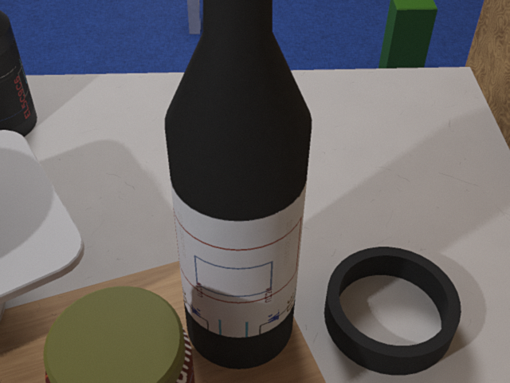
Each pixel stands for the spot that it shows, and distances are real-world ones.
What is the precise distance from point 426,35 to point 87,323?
1.948m

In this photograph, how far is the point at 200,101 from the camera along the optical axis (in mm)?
305

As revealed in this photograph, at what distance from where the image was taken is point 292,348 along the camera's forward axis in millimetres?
456

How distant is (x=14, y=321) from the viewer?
1.536 feet

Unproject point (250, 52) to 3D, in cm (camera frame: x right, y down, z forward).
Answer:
(-0.2, -6.2, 29.1)

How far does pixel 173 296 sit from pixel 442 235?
22.1 cm

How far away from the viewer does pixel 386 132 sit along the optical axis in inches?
24.44

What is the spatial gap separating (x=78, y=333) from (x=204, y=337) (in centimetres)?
12.3

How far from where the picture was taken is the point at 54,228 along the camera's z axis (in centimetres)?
42.7

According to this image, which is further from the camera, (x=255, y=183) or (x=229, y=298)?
(x=229, y=298)

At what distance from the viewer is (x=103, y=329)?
12.74 inches

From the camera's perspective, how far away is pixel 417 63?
2.157 m

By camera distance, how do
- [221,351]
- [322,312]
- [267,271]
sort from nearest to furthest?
[267,271] < [221,351] < [322,312]

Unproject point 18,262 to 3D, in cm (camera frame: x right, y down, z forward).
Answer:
(-14.7, 4.4, 40.8)

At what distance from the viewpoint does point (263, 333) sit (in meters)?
0.419

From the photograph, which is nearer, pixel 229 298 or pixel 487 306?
pixel 229 298

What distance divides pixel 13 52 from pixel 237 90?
13.35 inches

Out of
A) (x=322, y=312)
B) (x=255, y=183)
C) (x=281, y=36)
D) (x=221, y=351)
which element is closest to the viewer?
(x=255, y=183)

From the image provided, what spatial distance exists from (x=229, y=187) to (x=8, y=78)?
32.9 cm

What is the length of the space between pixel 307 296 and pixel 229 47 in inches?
9.82

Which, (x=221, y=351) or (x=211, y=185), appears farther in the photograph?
(x=221, y=351)

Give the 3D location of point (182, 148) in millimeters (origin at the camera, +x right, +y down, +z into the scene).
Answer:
(-35, -21, 318)

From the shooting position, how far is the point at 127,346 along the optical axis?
31.7 centimetres
